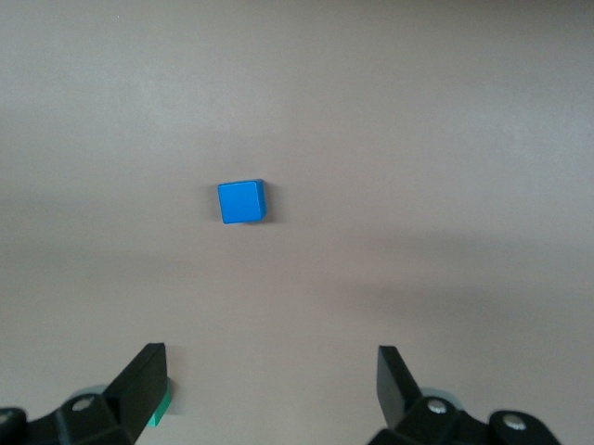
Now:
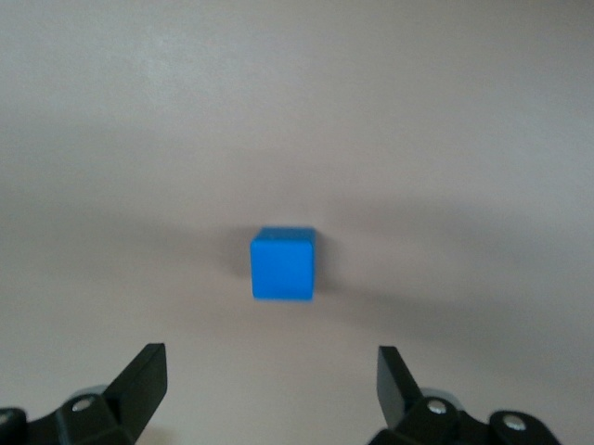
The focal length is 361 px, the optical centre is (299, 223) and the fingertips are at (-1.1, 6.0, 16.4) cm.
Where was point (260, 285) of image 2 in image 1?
[227, 212]
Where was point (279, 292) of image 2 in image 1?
[240, 216]
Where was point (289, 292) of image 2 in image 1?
[246, 215]
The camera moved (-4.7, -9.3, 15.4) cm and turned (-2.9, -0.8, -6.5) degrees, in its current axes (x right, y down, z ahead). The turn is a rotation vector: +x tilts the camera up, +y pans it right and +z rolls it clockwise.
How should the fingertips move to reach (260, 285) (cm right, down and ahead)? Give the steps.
Match in image 1: (227, 212)
Lens distortion: small
Corrected for the turn = (227, 212) rotated by (2.9, 0.8, 6.5) degrees = (235, 186)
Parallax in y = 186 - 285 = -99 px
Pixels from centre = 186 - 223 = -37 px
Depth = (focal length * move down - pixels from centre * move ahead) / parallax = (361 * (-9.3) - (-37) * 15.4) / (-99) = (-3357.3 - (-569.8)) / (-99) = -2787.5 / (-99) = 28.2 cm
Right of the camera = (x - centre x) * depth / focal length = (260 - 299) * 28.2 / 361 = -3.0 cm
Down from the camera = (y - centre y) * depth / focal length = (285 - 223) * 28.2 / 361 = 4.8 cm
Offset = (right, down, depth) - fingertips = (-3.0, 4.8, 28.2) - (-1.1, 6.0, 16.4) = (-1.9, -1.2, 11.8) cm
Between the fingers? no
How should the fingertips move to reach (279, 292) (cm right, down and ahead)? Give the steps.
Match in image 1: (240, 216)
Lens distortion: small
Corrected for the turn = (240, 216) rotated by (2.9, 0.8, 6.5) degrees = (247, 191)
Parallax in y = 191 - 292 = -101 px
Pixels from centre = 191 - 223 = -32 px
Depth = (focal length * move down - pixels from centre * move ahead) / parallax = (361 * (-9.3) - (-32) * 15.4) / (-101) = (-3357.3 - (-492.8)) / (-101) = -2864.5 / (-101) = 28.4 cm
Right of the camera = (x - centre x) * depth / focal length = (279 - 299) * 28.4 / 361 = -1.6 cm
Down from the camera = (y - centre y) * depth / focal length = (292 - 223) * 28.4 / 361 = 5.4 cm
Offset = (right, down, depth) - fingertips = (-1.6, 5.4, 28.4) - (-1.1, 6.0, 16.4) = (-0.5, -0.6, 12.0) cm
Between the fingers? no
